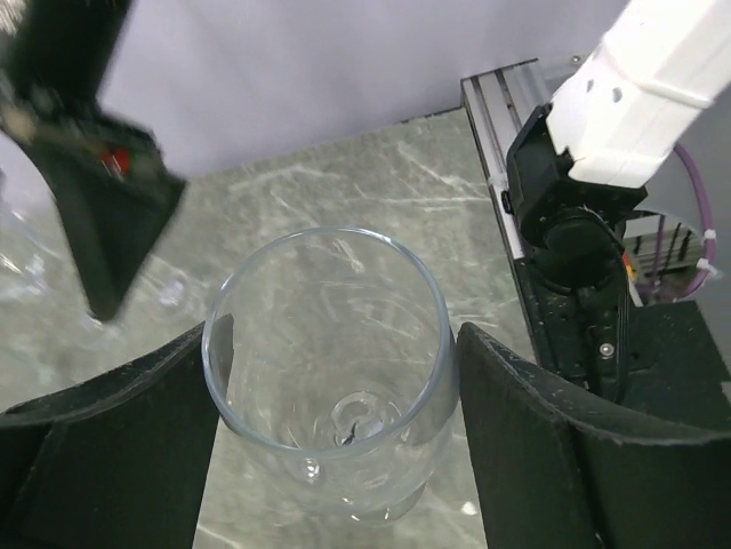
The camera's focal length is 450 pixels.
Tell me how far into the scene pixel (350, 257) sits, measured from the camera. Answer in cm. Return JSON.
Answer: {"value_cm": 15}
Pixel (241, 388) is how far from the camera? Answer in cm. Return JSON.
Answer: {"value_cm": 14}
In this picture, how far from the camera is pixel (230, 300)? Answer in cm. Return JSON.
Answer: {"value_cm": 14}
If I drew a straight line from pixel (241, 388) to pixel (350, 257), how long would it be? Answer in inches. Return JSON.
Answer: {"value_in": 2}
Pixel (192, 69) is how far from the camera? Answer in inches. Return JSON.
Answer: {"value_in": 20}
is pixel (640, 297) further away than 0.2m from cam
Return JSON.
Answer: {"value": true}
